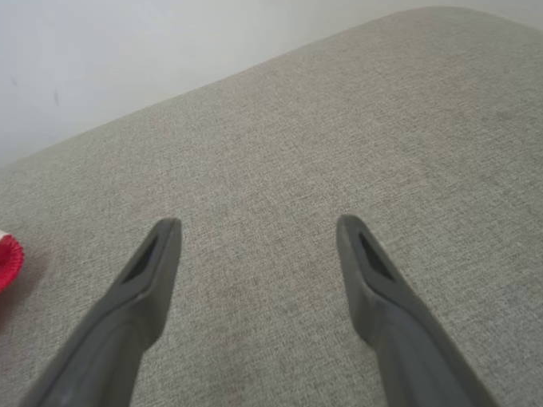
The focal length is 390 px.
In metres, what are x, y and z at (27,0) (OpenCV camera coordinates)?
(-0.262, -0.219, 0.423)

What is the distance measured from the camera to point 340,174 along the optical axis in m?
0.203

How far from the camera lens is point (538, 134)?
200 millimetres

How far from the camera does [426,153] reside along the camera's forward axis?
20.3 centimetres

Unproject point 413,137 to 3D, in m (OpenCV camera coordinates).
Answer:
(0.078, -0.036, 0.215)

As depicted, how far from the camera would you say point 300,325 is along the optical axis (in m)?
0.145

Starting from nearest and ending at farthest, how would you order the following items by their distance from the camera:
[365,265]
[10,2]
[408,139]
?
[365,265] < [408,139] < [10,2]

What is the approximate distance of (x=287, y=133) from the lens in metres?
0.246

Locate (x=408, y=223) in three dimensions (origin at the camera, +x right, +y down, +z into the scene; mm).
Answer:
(60, 8, 170)

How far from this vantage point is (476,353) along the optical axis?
0.125 metres

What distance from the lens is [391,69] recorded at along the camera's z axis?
0.290m

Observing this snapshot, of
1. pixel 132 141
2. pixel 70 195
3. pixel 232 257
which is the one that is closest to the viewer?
pixel 232 257

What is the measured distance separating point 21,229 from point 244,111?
0.539 ft

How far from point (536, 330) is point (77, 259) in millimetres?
201

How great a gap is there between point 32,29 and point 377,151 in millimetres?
428

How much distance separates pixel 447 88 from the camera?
252 millimetres

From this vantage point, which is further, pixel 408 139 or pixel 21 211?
pixel 21 211

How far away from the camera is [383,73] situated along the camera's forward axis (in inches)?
11.34

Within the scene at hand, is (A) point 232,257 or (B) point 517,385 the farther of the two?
(A) point 232,257

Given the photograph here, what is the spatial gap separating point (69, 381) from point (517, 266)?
150 millimetres

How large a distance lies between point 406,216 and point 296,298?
0.062 meters

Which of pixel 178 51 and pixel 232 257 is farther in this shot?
pixel 178 51
